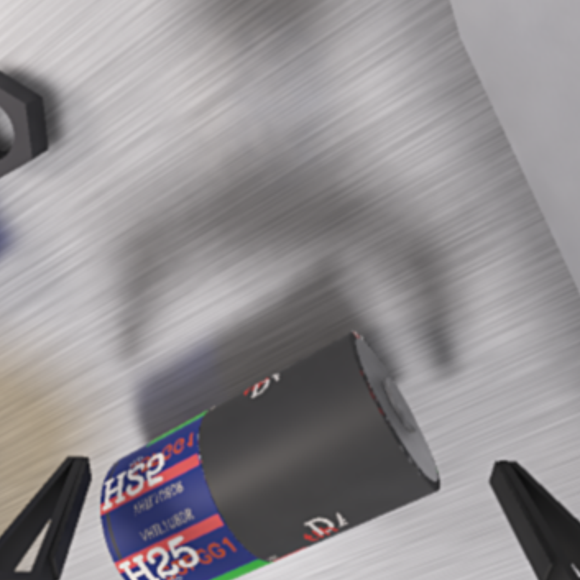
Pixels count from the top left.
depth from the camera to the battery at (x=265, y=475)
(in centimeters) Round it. 10 cm
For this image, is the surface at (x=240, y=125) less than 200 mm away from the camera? Yes
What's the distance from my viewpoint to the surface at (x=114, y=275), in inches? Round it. 4 in
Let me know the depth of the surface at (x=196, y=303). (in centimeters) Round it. 11 cm
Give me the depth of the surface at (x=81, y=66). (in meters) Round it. 0.09 m
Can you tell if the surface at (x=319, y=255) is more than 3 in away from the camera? Yes
